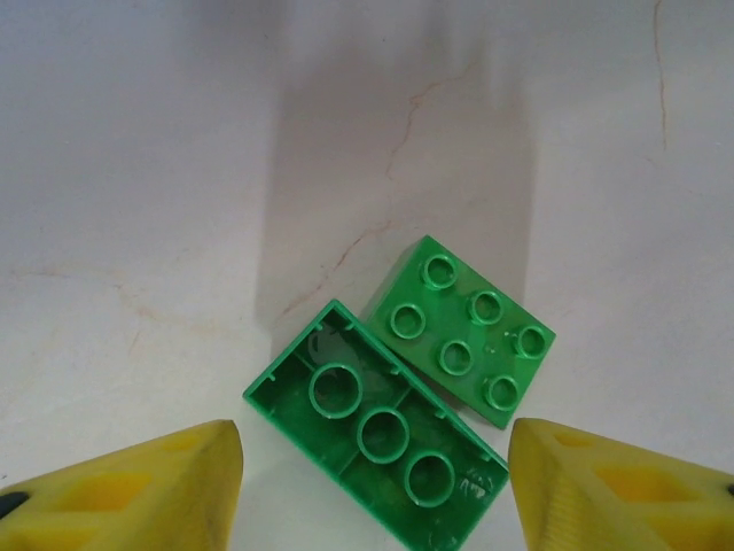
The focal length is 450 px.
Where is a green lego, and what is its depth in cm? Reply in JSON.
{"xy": [437, 312], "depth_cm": 12.0}
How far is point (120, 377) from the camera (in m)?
0.118
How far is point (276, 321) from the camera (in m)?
0.129
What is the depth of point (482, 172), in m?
0.153
